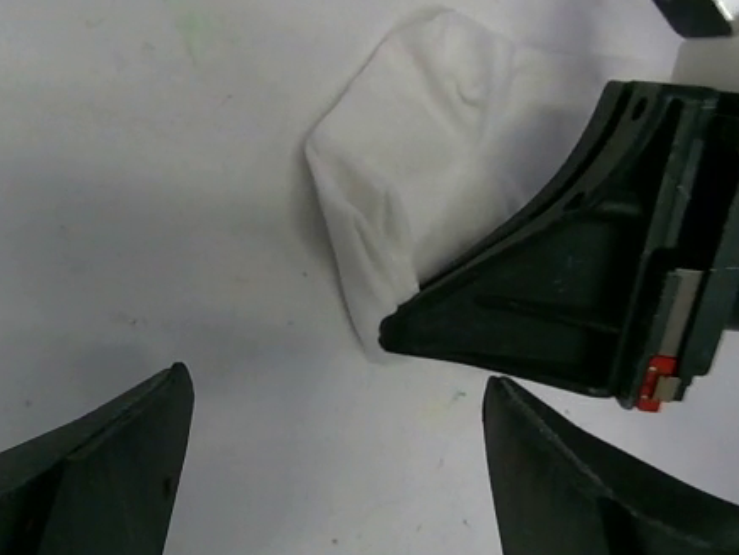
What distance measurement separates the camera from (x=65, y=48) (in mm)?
167

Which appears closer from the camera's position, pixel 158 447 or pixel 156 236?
pixel 158 447

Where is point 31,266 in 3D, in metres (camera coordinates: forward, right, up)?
(0.170, -0.088, 0.003)

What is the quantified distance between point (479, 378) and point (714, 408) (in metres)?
0.24

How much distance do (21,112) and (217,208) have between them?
0.06 meters

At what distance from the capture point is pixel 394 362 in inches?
9.96

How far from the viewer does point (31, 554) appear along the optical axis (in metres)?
0.08

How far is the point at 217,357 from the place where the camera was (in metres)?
0.21

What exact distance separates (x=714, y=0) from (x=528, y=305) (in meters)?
0.10

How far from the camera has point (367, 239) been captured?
23.3 centimetres

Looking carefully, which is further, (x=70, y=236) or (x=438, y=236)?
(x=438, y=236)

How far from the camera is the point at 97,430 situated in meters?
0.10

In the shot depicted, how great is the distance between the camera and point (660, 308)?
0.645 feet

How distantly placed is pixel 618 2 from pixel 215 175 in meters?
0.21

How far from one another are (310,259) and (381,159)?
44 millimetres

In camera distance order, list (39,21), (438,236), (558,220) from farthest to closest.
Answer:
(438,236) > (558,220) > (39,21)

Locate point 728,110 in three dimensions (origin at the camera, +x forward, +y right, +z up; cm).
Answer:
(19.4, 10.4, 4.8)

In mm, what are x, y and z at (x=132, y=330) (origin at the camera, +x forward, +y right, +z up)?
(189, -68, -15)

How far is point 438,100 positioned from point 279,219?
7.8 cm

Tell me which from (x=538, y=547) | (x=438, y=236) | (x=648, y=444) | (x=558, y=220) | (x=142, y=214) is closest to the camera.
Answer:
(x=538, y=547)

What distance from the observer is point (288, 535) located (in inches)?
9.23

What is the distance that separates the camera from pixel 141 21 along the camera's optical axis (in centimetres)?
17.7

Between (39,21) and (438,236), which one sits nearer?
(39,21)
